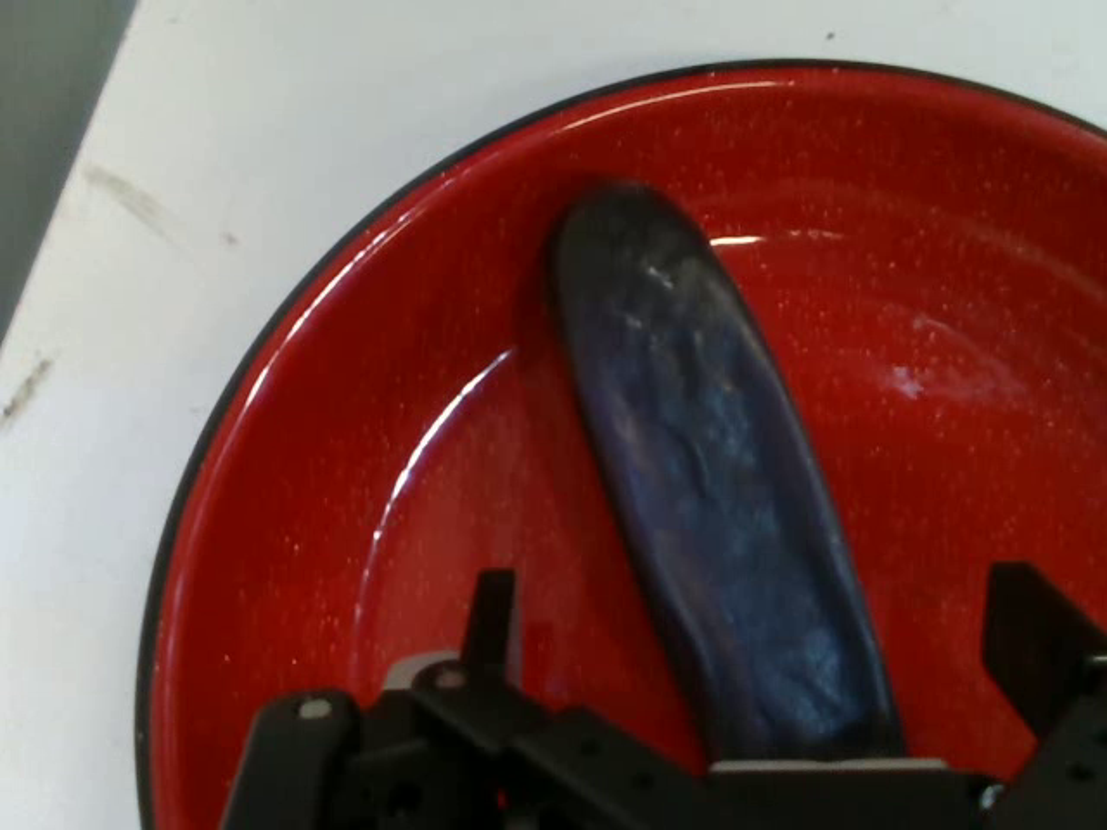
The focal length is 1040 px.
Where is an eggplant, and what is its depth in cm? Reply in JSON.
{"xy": [735, 540], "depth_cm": 18.8}
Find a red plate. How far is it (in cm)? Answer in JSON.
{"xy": [905, 223], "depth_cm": 23.4}
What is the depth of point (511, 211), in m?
0.224
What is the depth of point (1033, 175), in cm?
21.9
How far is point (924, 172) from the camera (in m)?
0.227
